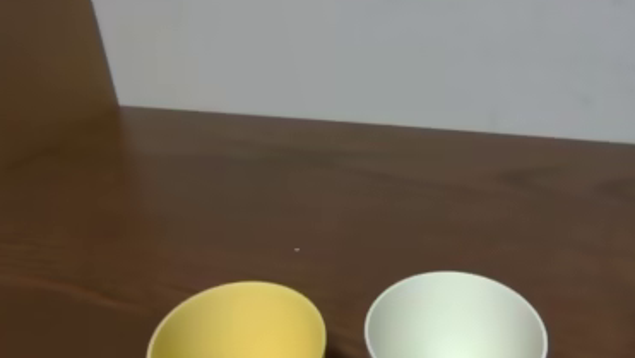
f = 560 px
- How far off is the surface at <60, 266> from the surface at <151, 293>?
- A straight line from the surface at <151, 293> to the surface at <60, 266> would be 0.094 m long.
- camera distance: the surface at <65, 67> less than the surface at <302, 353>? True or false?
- false
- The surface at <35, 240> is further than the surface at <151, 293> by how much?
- Relative to the surface at <151, 293>, the surface at <35, 240> is further back by 0.079 m.
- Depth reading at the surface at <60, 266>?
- From the lens, the surface at <60, 266> is about 0.447 m away.
